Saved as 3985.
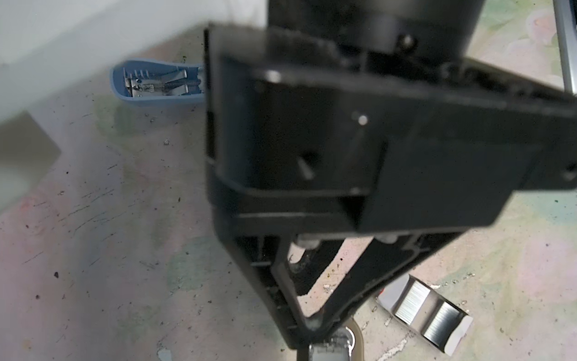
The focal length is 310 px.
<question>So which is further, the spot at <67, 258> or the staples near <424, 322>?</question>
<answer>The more distant is the spot at <67, 258>.</answer>
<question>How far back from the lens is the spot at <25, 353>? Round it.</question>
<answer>25 centimeters.</answer>
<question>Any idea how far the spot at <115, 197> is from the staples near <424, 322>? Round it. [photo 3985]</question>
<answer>roughly 24 centimeters</answer>
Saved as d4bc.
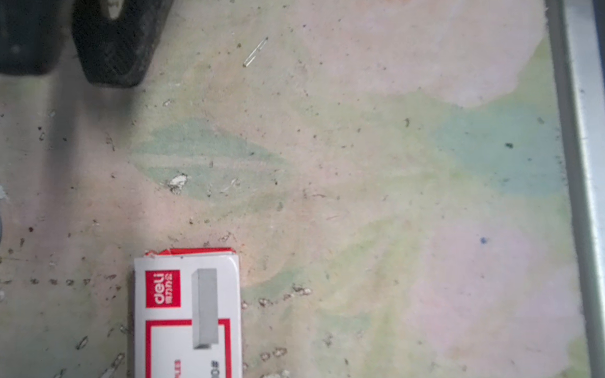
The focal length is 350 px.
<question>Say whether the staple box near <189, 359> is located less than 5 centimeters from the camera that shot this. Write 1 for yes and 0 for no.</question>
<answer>0</answer>
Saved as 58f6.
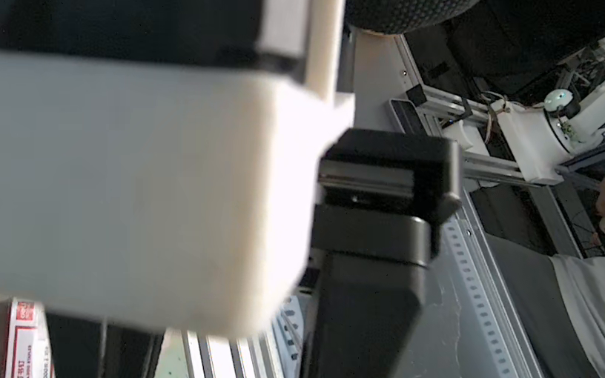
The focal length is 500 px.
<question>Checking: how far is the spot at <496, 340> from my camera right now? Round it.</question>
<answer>75 centimeters or so.</answer>
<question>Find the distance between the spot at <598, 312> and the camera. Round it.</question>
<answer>Looks like 107 centimeters.</answer>
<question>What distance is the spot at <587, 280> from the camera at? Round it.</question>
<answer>Looks like 108 centimeters.</answer>
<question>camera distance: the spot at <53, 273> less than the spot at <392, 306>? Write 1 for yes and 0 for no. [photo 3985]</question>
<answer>0</answer>
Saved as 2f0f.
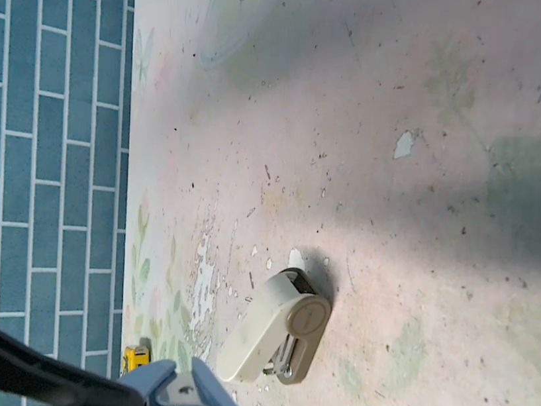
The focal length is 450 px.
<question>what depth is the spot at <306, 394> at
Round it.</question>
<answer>25 centimeters, roughly.</answer>
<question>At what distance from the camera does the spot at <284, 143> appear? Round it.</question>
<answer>I'd estimate 29 centimeters.</answer>
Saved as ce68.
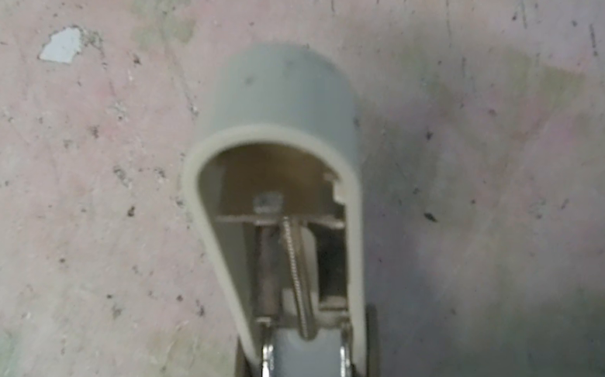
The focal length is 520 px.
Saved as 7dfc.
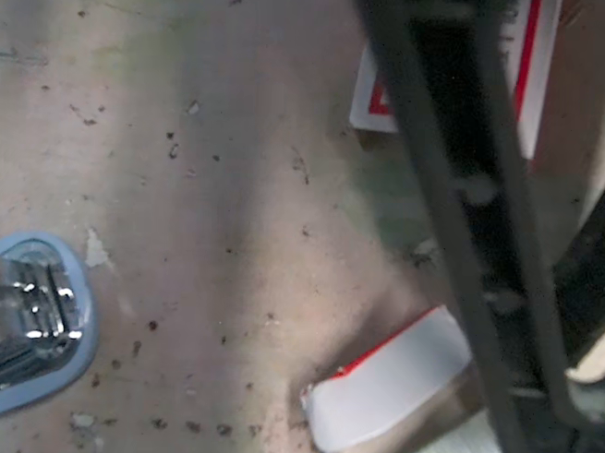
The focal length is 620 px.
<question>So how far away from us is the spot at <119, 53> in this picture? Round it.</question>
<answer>It's roughly 13 centimeters from the lens.</answer>
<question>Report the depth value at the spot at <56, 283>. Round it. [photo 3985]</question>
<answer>The spot at <56, 283> sits about 25 centimeters away.</answer>
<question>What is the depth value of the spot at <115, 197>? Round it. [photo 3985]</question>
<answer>The depth is 25 centimeters.</answer>
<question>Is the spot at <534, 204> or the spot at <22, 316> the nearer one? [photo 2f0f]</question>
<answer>That would be the spot at <534, 204>.</answer>
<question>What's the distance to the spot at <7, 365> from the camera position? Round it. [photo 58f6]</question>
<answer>About 26 centimeters from the camera.</answer>
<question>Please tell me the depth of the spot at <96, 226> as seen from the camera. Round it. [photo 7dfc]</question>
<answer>That's 12 centimeters.</answer>
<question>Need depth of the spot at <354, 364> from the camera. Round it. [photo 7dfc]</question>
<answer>I'd say 10 centimeters.</answer>
